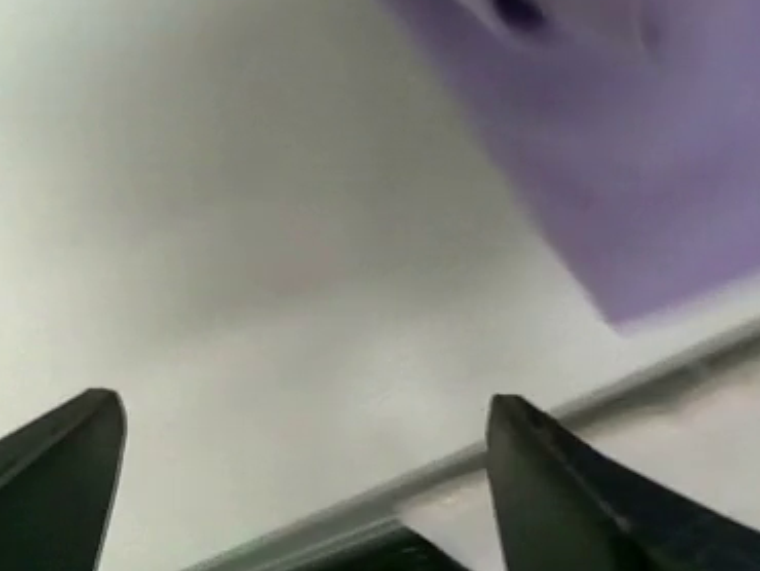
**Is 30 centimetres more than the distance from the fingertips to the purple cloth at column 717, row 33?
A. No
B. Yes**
B

